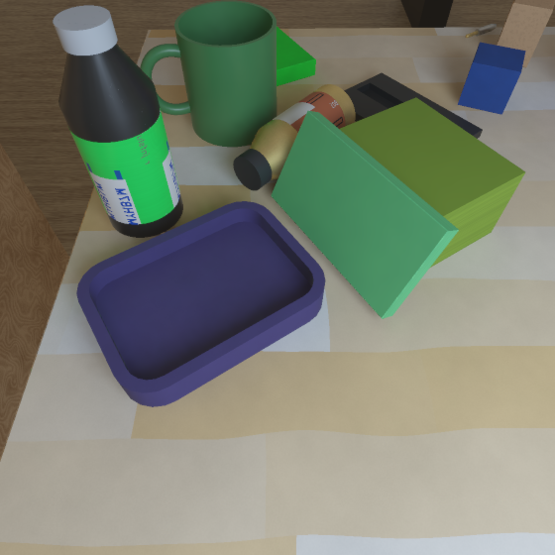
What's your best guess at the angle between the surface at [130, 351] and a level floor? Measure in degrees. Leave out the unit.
0
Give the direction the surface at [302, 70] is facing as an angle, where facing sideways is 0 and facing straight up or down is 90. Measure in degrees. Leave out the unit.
0
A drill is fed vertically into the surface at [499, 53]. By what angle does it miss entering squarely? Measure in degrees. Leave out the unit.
0
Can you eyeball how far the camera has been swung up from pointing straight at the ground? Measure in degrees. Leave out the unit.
36
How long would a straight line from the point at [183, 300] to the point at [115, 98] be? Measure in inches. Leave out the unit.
5.1
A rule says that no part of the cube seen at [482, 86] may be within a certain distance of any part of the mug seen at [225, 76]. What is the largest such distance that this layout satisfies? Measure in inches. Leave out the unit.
7.2
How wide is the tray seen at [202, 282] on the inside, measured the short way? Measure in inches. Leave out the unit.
3.6
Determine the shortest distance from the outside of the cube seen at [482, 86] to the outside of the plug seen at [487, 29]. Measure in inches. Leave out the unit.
3.9
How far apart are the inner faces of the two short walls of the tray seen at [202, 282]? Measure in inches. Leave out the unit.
5.1
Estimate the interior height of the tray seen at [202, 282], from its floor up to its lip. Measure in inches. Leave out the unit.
0.5
